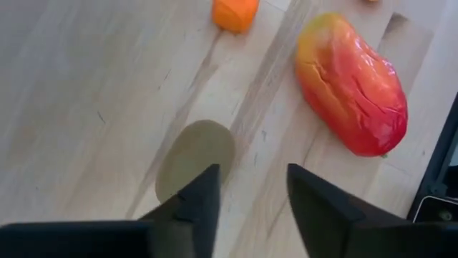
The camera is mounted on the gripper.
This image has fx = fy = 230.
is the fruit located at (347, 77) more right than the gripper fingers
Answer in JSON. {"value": true}
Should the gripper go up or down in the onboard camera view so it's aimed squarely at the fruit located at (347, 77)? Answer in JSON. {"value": "up"}
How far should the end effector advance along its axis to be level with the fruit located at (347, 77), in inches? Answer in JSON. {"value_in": 2.8}
